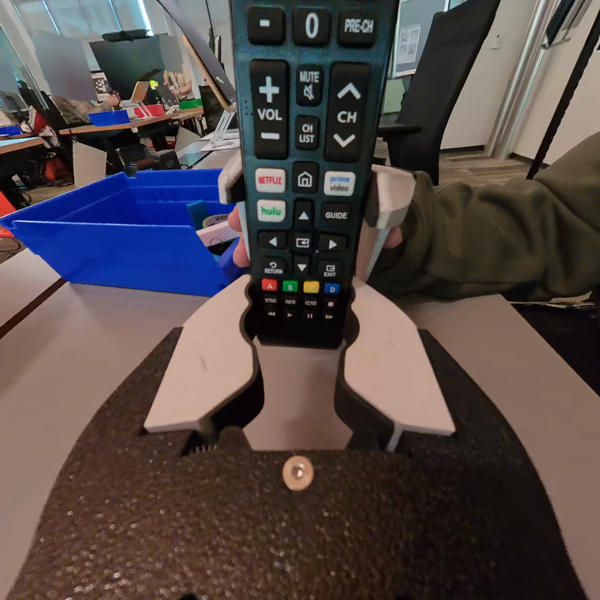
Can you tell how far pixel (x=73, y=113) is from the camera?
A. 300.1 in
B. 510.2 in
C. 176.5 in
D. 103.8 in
D

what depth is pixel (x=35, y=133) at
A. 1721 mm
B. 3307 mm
B

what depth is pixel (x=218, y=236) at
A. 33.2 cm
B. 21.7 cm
A

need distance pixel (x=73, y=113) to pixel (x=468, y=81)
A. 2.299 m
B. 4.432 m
B

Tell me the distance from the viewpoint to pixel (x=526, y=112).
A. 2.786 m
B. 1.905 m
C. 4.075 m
A

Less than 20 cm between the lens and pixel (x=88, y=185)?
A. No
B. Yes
A

